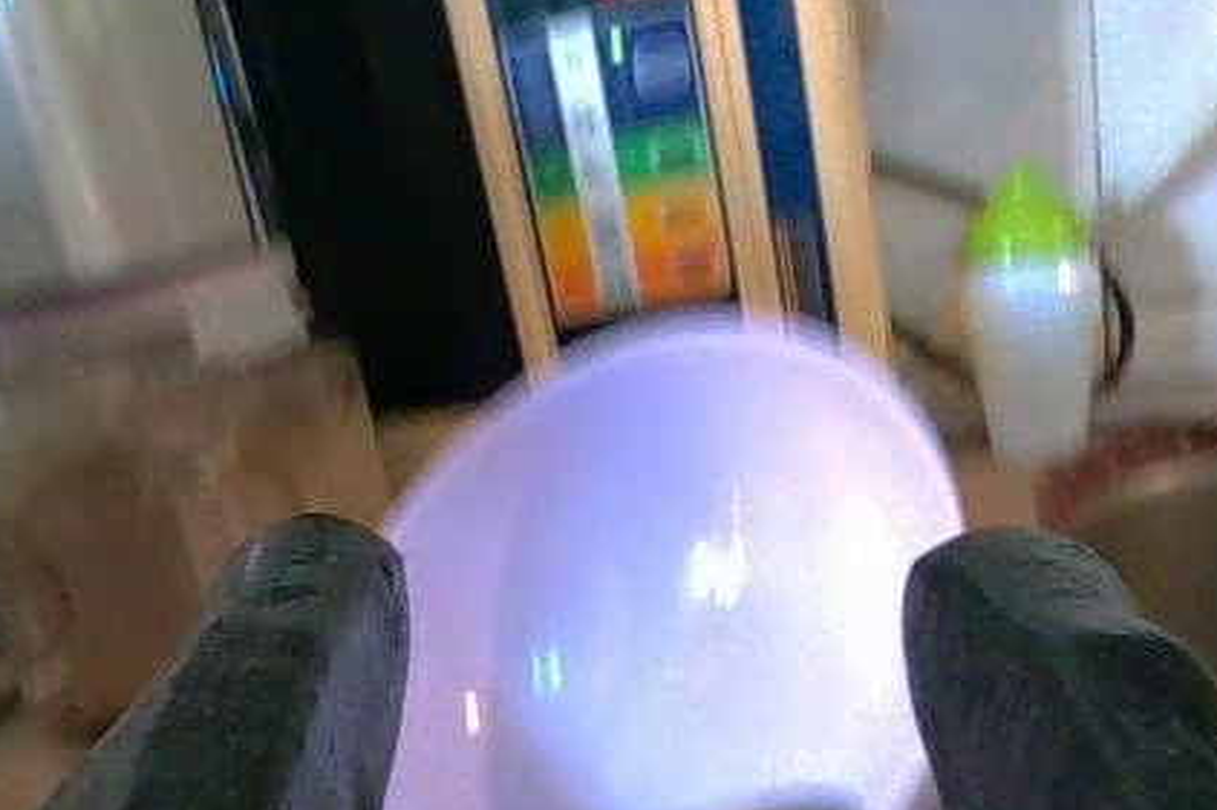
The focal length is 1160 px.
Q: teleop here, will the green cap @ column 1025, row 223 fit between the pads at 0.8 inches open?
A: No
